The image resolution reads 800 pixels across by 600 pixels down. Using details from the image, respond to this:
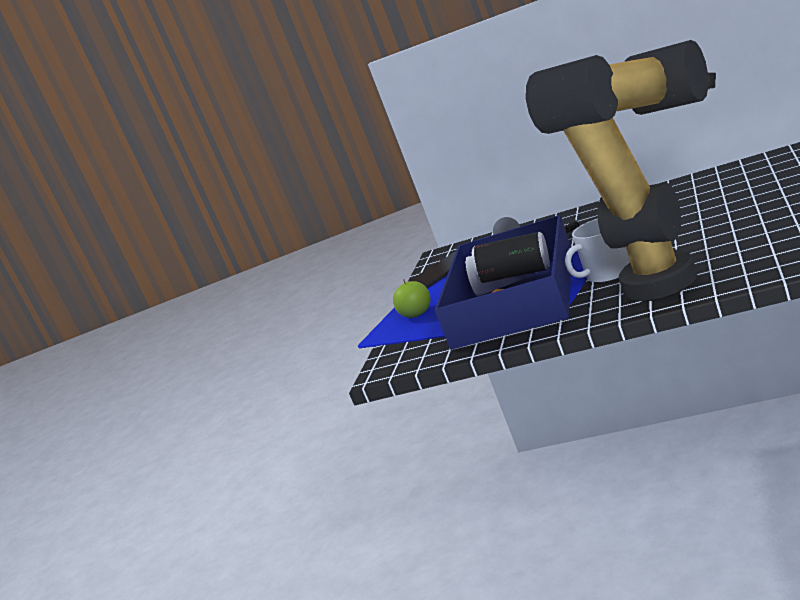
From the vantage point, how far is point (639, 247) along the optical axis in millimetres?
1459

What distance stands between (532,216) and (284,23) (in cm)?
314.1

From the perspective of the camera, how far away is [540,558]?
6.777 feet

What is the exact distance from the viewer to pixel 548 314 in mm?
1521

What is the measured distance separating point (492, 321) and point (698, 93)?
0.462 metres

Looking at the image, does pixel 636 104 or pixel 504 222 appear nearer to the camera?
pixel 636 104

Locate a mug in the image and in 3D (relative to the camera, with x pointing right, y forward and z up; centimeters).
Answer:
[595,255], at (32.2, 158.4, 7.3)

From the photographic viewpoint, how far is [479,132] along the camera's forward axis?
7.138ft

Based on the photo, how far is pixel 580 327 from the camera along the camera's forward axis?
1.477 metres

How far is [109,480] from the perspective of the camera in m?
3.352

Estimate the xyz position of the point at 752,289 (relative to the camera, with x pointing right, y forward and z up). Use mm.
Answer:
(504, 1378, 15)

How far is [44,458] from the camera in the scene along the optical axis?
380.5 centimetres

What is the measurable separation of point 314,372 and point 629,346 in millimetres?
1530

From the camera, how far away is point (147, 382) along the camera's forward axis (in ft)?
13.780

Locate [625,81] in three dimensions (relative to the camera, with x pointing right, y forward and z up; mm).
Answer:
(314, 1341, 304)

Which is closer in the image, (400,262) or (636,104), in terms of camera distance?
(636,104)

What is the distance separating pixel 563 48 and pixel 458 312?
0.801m

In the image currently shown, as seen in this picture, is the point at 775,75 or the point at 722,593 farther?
the point at 775,75
